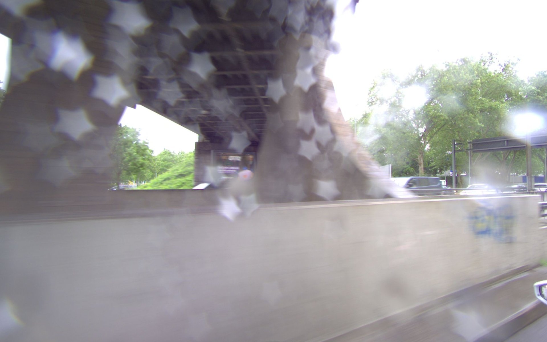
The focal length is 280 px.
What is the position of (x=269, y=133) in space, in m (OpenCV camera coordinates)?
(-0.17, -1.05, 7.71)

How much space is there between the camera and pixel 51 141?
2.90 m

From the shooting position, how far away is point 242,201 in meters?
9.23

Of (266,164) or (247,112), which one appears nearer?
(266,164)

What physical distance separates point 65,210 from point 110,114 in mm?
1590

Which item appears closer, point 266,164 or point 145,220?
point 266,164

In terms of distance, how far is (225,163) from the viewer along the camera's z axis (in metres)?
23.5

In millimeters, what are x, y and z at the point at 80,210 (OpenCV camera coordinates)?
(-1640, 299, 2356)

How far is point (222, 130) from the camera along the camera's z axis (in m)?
23.8

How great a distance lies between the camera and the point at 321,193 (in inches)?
233

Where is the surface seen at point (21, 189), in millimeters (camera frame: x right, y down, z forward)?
(-2157, 138, 2378)

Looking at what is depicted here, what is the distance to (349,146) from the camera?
5558 millimetres

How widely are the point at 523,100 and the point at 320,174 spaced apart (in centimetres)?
4782

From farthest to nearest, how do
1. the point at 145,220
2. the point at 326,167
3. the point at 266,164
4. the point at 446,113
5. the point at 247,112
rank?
the point at 446,113
the point at 247,112
the point at 145,220
the point at 266,164
the point at 326,167

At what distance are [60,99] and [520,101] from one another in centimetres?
5153

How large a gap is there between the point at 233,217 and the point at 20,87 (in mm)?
7300

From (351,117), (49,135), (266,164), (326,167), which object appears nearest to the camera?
(49,135)

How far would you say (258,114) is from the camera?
1850 centimetres

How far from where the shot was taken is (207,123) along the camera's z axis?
18.5 m

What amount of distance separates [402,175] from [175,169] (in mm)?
46817

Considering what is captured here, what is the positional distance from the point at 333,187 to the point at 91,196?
4181 mm

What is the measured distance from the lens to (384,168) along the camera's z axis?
36.8 meters
